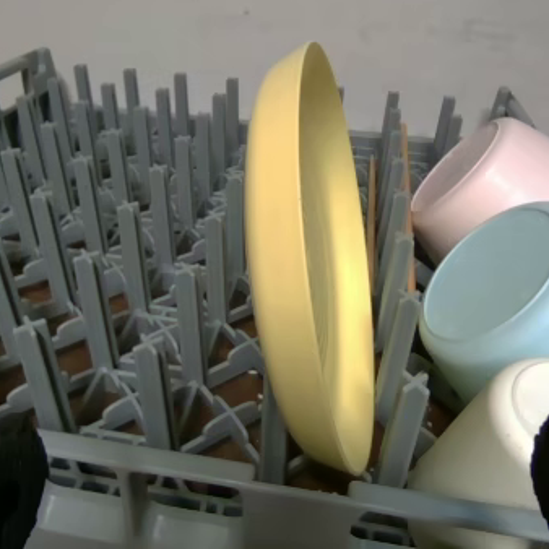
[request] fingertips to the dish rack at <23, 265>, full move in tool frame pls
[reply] 0.194 m left, 0.107 m down, 0.281 m forward
